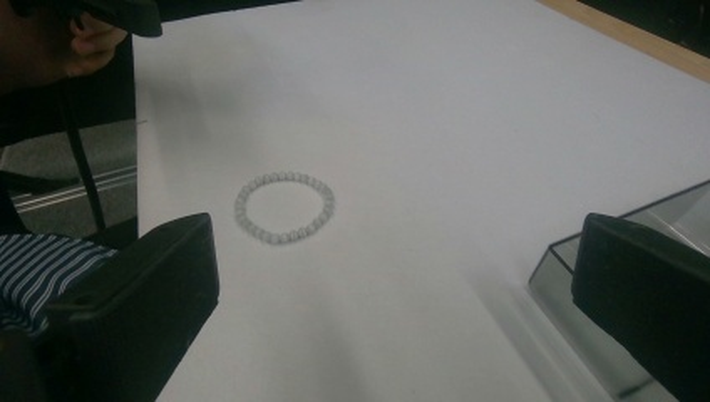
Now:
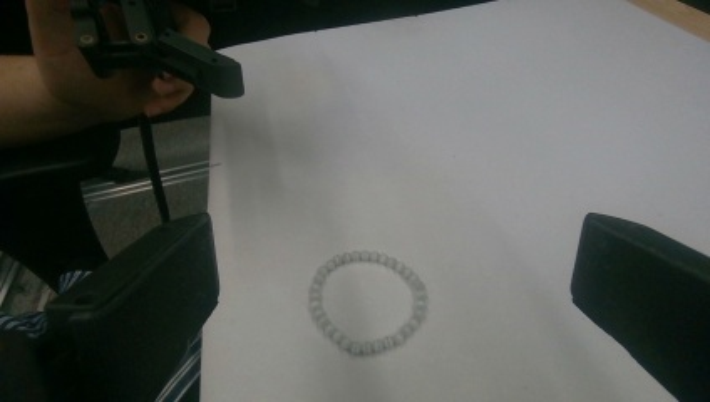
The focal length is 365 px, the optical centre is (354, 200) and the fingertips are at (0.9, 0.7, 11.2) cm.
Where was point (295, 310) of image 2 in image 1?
[222, 219]
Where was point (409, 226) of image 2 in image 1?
[320, 153]
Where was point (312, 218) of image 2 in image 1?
[235, 154]
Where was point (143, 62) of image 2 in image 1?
[60, 3]
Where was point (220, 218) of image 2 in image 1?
[150, 161]
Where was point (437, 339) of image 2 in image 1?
[342, 226]
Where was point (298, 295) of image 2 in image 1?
[224, 208]
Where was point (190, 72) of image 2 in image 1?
[109, 10]
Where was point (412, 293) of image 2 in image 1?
[322, 197]
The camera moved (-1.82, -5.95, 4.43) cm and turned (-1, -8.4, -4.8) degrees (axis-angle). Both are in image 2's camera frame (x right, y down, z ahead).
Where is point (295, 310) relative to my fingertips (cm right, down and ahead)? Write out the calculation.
In image 1: (222, 219)
Lens distortion: small
Without the rotation = (222, 219) rotated by (1, 8.4, 4.8) degrees = (279, 204)
Parallax in y = 204 - 310 = -106 px
Pixels from centre = 204 - 200 = 4 px
Depth = (focal length * move down - pixels from centre * move ahead) / parallax = (365 * (-5.95) - 4 * 4.43) / (-106) = (-2171.75 - 17.72) / (-106) = -2189.47 / (-106) = 20.7 cm
Right of the camera = (x - centre x) * depth / focal length = (295 - 354) * 20.7 / 365 = -3.3 cm
Down from the camera = (y - centre y) * depth / focal length = (310 - 200) * 20.7 / 365 = 6.2 cm
Offset = (right, down, depth) - fingertips = (-3.3, 6.2, 20.7) - (0.9, 0.7, 11.2) = (-4.2, 5.5, 9.5) cm
Would closing now pinch that exact spot? no
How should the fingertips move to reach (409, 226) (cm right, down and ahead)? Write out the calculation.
In image 1: (320, 153)
Lens distortion: small
Without the rotation = (320, 153) rotated by (1, 8.4, 4.8) degrees = (378, 146)
Parallax in y = 146 - 226 = -80 px
Pixels from centre = 146 - 200 = -54 px
Depth = (focal length * move down - pixels from centre * move ahead) / parallax = (365 * (-5.95) - (-54) * 4.43) / (-80) = (-2171.75 - (-239.22)) / (-80) = -1932.53 / (-80) = 24.2 cm
Right of the camera = (x - centre x) * depth / focal length = (409 - 354) * 24.2 / 365 = 3.6 cm
Down from the camera = (y - centre y) * depth / focal length = (226 - 200) * 24.2 / 365 = 1.7 cm
Offset = (right, down, depth) - fingertips = (3.6, 1.7, 24.2) - (0.9, 0.7, 11.2) = (2.7, 1.0, 13.0) cm
Would closing now pinch that exact spot? no
